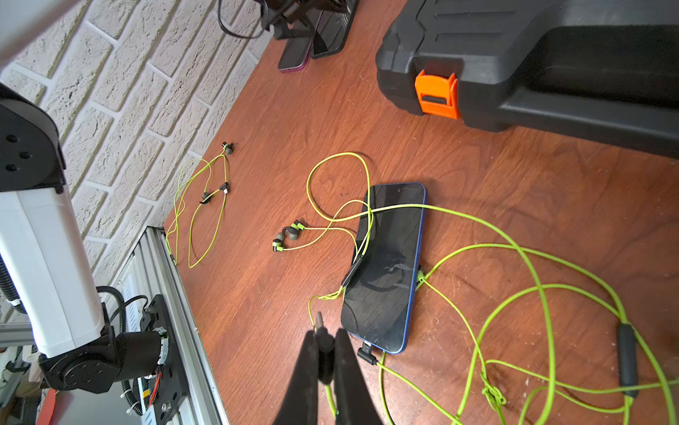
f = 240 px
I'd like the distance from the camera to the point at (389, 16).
33.2cm.
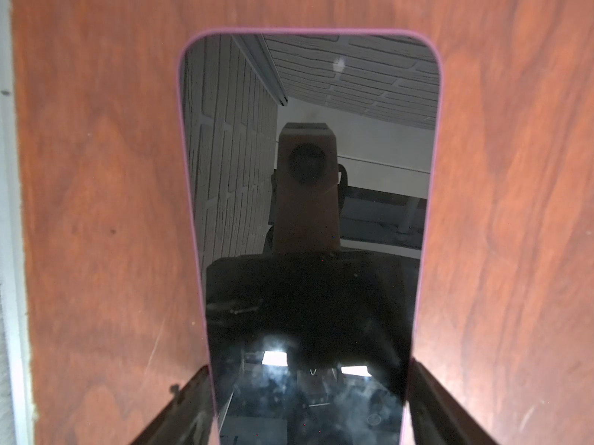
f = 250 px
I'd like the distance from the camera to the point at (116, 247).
9.3cm.
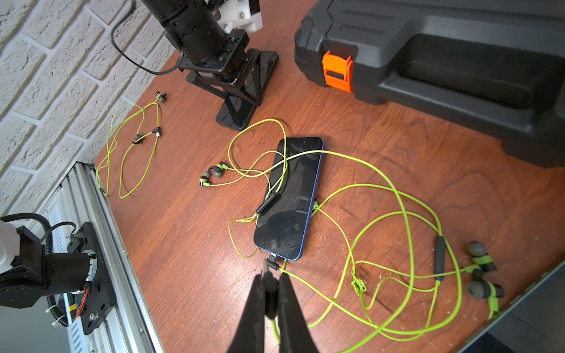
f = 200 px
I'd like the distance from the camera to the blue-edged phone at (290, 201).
24.5cm.
